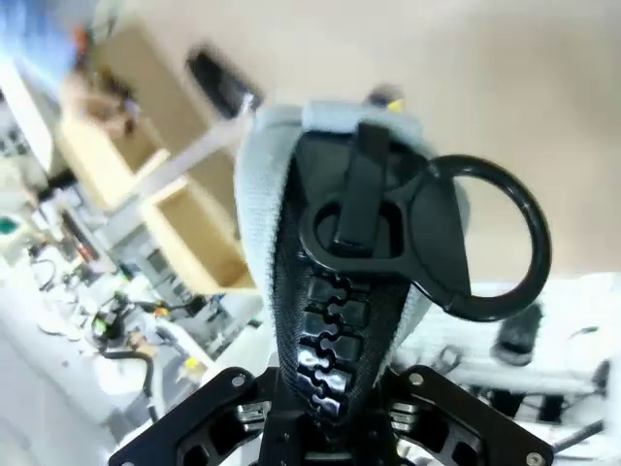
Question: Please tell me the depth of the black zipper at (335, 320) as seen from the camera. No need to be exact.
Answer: approx. 0.08 m

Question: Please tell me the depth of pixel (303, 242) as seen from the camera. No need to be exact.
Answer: approx. 0.08 m

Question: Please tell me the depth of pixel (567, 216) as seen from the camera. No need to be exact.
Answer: approx. 0.28 m

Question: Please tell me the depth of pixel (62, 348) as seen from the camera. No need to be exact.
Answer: approx. 4.60 m

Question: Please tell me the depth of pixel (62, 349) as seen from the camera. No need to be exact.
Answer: approx. 4.59 m

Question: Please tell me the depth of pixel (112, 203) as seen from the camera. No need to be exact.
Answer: approx. 0.68 m

